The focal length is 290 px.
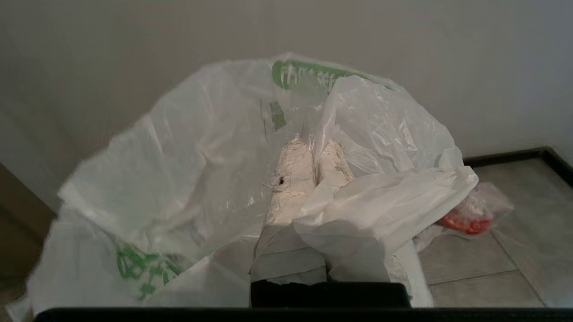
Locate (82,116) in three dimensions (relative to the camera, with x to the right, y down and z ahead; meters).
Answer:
(-0.487, -0.110, 0.679)

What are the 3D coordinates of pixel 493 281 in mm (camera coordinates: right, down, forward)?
(549, 319, 760)

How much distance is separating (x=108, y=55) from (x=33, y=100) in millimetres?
215

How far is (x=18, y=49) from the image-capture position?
558 mm

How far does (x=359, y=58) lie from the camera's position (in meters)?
0.684

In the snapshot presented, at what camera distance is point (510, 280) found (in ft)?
2.496

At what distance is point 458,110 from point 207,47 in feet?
2.372

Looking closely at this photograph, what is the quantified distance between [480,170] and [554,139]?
0.937 feet

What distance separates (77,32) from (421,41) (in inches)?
28.99

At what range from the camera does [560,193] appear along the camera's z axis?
951 millimetres

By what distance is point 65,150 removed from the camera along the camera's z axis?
2.428 ft

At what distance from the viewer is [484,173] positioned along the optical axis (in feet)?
3.321

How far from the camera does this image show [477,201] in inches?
31.87

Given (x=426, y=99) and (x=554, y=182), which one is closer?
(x=426, y=99)

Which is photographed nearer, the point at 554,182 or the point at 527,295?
the point at 527,295

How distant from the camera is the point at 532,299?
72.9 centimetres

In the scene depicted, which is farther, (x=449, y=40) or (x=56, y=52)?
(x=449, y=40)
